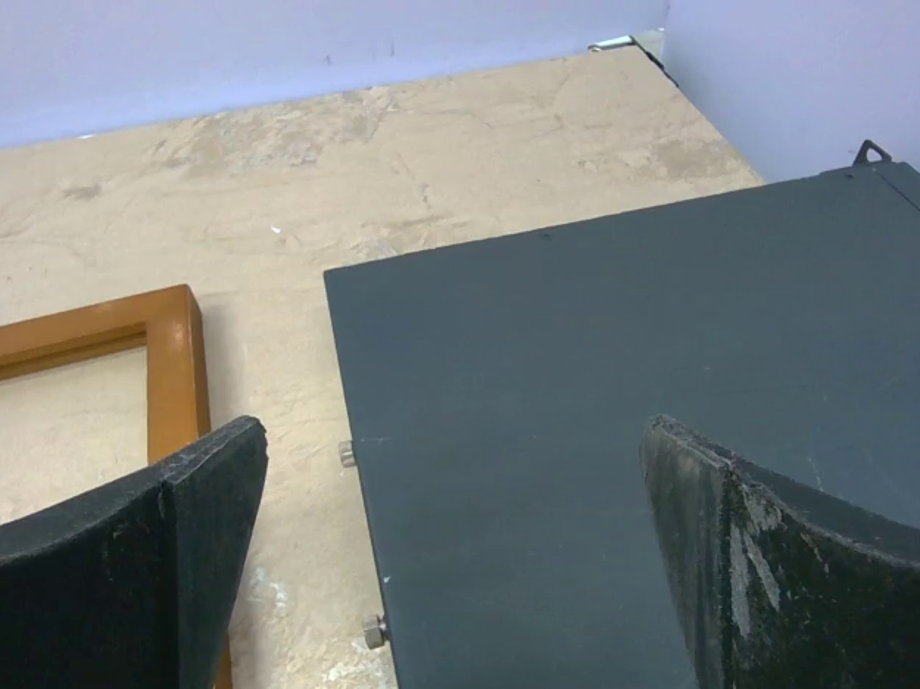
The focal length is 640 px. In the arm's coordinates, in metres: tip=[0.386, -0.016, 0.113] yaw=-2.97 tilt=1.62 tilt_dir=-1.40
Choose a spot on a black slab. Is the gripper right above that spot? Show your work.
Black slab: at (449, 471)
Going straight down, the gripper lands at: (465, 549)
Error right in the picture ≈ -0.005 m
Error up in the picture ≈ 0.027 m
Picture right, in the arm's axes = (cos(yaw), sin(yaw)) = (cos(-2.97), sin(-2.97)) = (-0.985, -0.171)
Picture up, in the arm's axes = (-sin(yaw), cos(yaw)) = (0.171, -0.985)
Move = error right × picture right + error up × picture up = -0.005 × (-0.985, -0.171) + 0.027 × (0.171, -0.985) = (0.010, -0.026) m
Goal = tip + move = (0.386, -0.016) + (0.010, -0.026) = (0.396, -0.042) m
Distance to move = √(0.010² + (-0.026)²) = 0.028 m
Lined up (within 0.02 m)? 0.028 ≥ 0.02, so no
